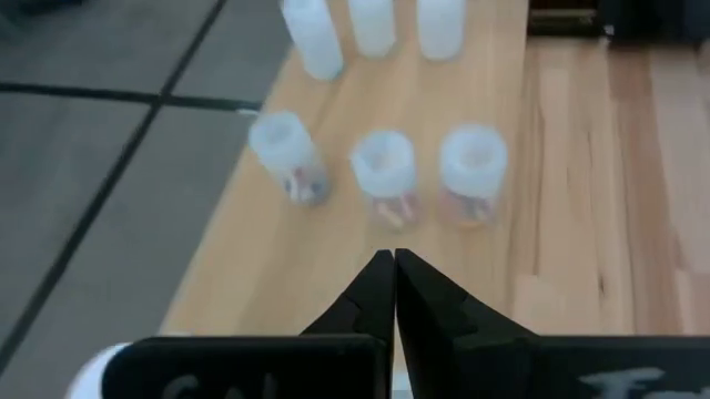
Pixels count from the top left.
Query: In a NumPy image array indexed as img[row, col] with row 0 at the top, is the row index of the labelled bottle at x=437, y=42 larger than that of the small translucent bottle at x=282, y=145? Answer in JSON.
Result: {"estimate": "no"}
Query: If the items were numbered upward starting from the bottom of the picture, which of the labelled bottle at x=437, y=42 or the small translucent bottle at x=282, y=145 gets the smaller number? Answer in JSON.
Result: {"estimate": "the small translucent bottle"}
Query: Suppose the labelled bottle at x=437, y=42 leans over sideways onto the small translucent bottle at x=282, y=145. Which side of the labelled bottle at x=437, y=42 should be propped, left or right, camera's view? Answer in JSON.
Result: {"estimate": "left"}
